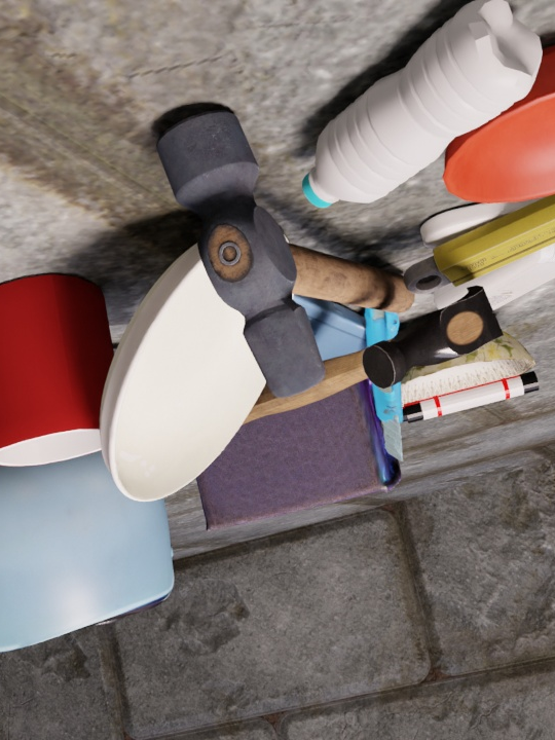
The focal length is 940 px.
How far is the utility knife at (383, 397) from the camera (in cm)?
80.1
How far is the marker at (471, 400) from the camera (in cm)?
86.4
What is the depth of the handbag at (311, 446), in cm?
94.0
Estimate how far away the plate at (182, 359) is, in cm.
57.0
